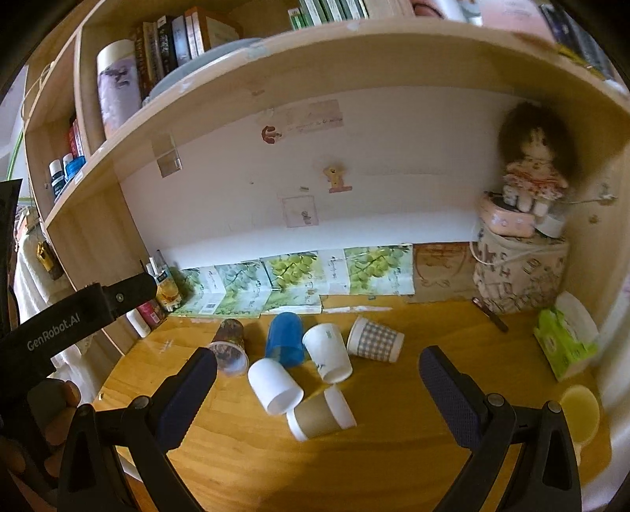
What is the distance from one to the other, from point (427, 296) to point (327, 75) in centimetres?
50.8

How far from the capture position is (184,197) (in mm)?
542

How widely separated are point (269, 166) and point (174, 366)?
511 millimetres

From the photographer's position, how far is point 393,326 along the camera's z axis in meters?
0.47

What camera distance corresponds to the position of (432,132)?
0.37m

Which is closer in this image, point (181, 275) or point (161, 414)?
point (161, 414)

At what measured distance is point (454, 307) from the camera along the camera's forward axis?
468 millimetres

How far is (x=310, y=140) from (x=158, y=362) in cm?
63.1

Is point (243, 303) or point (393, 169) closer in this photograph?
point (393, 169)

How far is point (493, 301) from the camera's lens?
408 mm

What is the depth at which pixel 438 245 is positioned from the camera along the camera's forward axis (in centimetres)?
50.6

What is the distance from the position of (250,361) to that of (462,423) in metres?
0.46

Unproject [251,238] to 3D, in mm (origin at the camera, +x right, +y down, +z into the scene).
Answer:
(-166, -97, 581)

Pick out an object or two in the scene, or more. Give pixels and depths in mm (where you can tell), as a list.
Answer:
- green tissue pack [563, 343]
- doll [537, 165]
- yellow mug [579, 414]
- blue cup [286, 341]: 418 mm

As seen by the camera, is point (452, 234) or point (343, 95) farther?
point (452, 234)

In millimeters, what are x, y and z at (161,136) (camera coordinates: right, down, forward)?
(-394, -355, 439)

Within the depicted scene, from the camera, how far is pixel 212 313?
62.8cm

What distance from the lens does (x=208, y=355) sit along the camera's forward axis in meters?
0.10
